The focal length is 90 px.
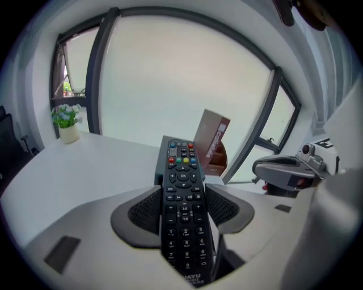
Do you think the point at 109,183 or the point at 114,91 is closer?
the point at 109,183

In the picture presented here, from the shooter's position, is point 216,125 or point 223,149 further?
point 223,149

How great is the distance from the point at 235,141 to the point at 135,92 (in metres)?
1.11

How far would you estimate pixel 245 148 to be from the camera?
0.90 meters

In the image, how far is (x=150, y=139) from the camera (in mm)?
791

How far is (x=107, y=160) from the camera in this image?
0.873 ft

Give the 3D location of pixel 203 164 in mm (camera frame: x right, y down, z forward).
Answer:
(74, 72, 302)

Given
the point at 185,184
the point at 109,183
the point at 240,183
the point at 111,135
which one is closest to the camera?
the point at 185,184

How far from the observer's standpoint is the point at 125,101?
0.59 m

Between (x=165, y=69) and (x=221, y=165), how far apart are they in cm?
74.6

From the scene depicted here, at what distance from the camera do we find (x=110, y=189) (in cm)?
18.8

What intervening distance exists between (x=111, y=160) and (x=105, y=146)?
103 mm

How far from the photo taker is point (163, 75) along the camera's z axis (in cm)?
53.8

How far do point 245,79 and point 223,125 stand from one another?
79.3cm

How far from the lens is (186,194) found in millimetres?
100

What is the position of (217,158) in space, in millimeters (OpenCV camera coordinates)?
(156, 63, 363)

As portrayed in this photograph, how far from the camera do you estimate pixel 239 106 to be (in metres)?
0.70
